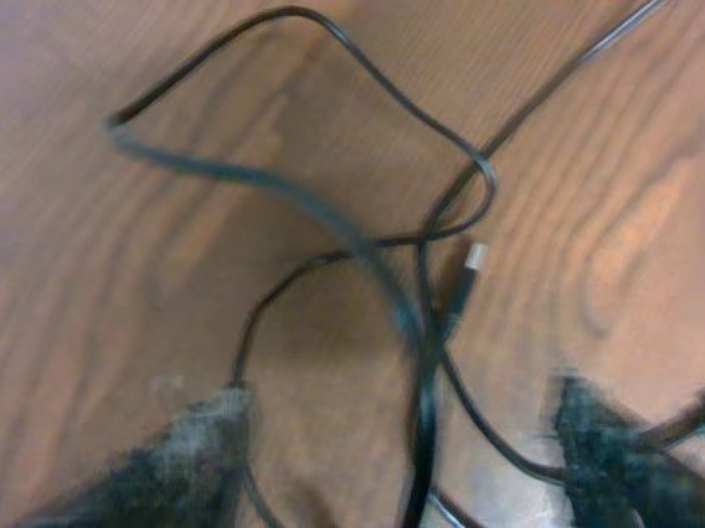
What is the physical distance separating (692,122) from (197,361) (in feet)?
0.86

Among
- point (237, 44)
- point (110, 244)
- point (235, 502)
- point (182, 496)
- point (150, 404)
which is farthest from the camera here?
point (237, 44)

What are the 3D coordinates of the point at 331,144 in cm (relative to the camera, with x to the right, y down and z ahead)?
(-1.0, -6.2, 24.7)

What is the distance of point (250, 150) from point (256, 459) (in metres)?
0.20

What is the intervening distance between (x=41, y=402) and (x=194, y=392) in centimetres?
7.6

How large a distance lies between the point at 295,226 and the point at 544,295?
0.12 metres

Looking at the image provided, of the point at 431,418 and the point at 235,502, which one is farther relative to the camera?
the point at 431,418

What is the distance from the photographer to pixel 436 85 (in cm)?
24.5

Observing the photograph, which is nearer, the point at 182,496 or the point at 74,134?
the point at 182,496

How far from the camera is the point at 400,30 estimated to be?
25.8 centimetres

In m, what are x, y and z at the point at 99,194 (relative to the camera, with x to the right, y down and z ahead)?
(-0.133, -0.037, 0.263)

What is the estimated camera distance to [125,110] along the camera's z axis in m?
0.28

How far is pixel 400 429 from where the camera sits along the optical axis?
205 millimetres

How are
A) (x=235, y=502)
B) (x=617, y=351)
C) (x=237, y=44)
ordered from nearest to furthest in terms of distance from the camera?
(x=235, y=502) → (x=617, y=351) → (x=237, y=44)

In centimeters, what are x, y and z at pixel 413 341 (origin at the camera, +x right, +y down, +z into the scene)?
(2.8, 3.5, 21.4)

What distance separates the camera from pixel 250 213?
0.802 feet

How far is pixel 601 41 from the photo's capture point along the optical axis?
235 millimetres

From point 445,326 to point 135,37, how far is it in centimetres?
24.5

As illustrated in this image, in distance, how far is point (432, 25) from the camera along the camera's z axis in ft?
0.84

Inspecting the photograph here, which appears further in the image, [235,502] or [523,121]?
[523,121]

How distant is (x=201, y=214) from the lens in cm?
24.9

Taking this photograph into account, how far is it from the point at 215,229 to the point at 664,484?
22.2 centimetres

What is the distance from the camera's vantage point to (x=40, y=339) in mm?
246
